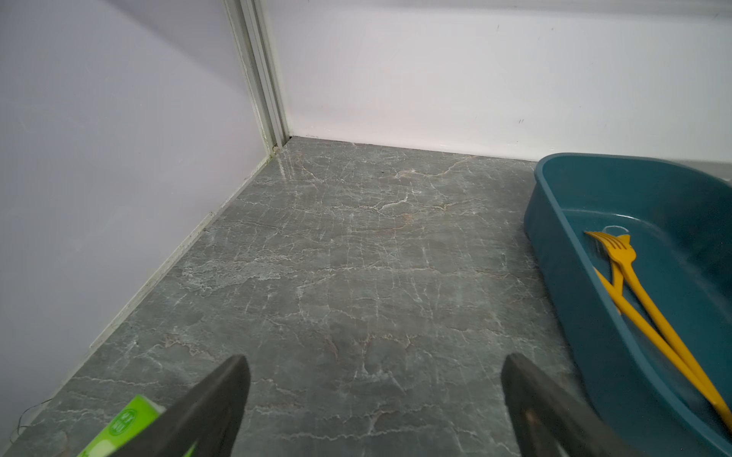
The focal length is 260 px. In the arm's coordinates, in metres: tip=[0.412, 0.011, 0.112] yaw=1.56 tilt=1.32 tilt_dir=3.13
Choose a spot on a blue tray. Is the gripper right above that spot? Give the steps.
Blue tray: at (659, 200)
Where the gripper would land: (370, 443)
Offset right in the picture ≈ 0.298 m
Offset up in the picture ≈ 0.170 m
Picture right, in the arm's axes = (cos(yaw), sin(yaw)) = (cos(1.56), sin(1.56)) = (0.011, 1.000)
Picture up, in the arm's axes = (-sin(yaw), cos(yaw)) = (-1.000, 0.011)
Move = offset right × picture right + offset up × picture up = 0.298 × (0.011, 1.000) + 0.170 × (-1.000, 0.011) = (-0.167, 0.300) m
New position = tip + move = (0.412, 0.011) + (-0.167, 0.300) = (0.245, 0.311) m
Length of the move = √((-0.167)² + 0.300²) = 0.343 m
Lined up (within 0.02 m)? 0.343 ≥ 0.02, so no
